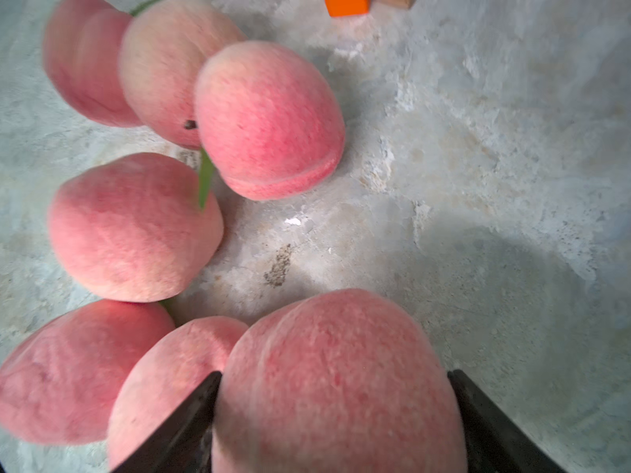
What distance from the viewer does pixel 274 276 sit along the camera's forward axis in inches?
6.81

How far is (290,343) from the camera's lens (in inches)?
2.96

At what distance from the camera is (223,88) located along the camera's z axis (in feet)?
0.377

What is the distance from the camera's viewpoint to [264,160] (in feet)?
0.402

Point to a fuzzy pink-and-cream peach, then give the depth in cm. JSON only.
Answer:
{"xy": [330, 349], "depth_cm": 7.0}

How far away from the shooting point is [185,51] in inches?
5.62

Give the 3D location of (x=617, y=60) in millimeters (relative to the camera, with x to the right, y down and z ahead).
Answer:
(152, -83, 123)

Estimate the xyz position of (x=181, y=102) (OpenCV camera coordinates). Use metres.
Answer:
(-0.073, -0.068, 0.149)

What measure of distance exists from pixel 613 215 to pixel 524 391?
0.088 m

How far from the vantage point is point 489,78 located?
0.470 feet

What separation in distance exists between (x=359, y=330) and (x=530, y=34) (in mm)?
180

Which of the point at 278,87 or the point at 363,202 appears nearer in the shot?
the point at 278,87

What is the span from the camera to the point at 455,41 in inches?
6.02

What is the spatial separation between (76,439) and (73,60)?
19.8 centimetres

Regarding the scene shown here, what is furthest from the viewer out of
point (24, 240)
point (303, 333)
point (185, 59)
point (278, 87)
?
point (24, 240)

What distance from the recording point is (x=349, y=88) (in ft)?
0.567

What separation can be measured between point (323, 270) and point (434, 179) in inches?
3.19

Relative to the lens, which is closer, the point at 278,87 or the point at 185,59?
the point at 278,87
